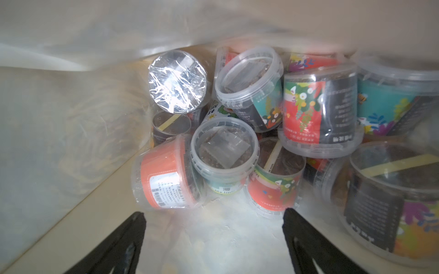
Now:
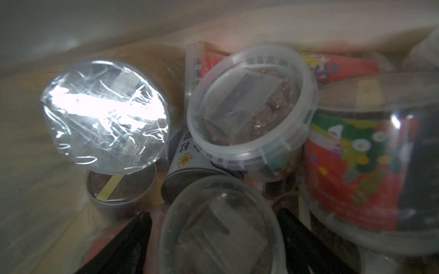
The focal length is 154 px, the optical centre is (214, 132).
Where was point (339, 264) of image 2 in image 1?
on the gripper
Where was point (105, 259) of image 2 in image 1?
on the gripper
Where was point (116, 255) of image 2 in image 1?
on the gripper
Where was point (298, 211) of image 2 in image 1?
[275, 148]
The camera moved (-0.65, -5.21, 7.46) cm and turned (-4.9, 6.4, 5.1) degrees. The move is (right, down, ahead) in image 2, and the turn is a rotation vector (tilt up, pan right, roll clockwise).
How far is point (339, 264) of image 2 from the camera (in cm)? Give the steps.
Match in image 1: it moves with the camera, so can't triangulate
Depth by eye ≈ 5.7 cm
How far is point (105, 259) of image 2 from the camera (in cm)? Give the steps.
Match in image 1: it moves with the camera, so can't triangulate
Depth by eye ≈ 6.1 cm
